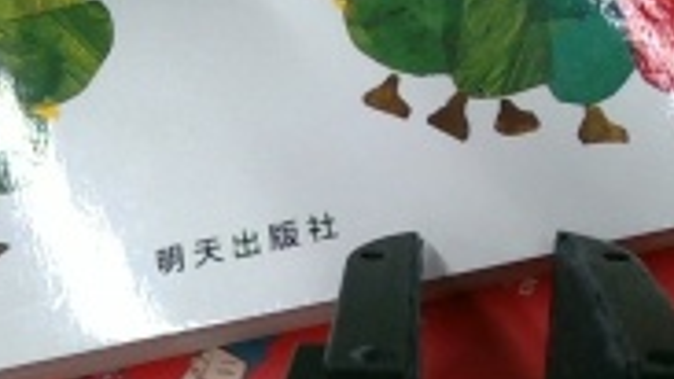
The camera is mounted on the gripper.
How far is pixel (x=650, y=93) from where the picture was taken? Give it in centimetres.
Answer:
9.5 cm, roughly.
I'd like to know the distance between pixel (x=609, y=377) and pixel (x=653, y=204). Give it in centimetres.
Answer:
Around 2.9 cm, point to point.
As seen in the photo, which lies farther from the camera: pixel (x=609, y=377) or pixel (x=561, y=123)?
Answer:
That's pixel (x=561, y=123).
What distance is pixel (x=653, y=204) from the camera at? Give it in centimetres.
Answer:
9.0 cm from the camera.
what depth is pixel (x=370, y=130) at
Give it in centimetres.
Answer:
Depth: 9.9 cm.
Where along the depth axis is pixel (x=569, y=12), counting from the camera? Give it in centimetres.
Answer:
Roughly 10.0 cm.
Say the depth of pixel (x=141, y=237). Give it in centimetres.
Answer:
About 9.8 cm.
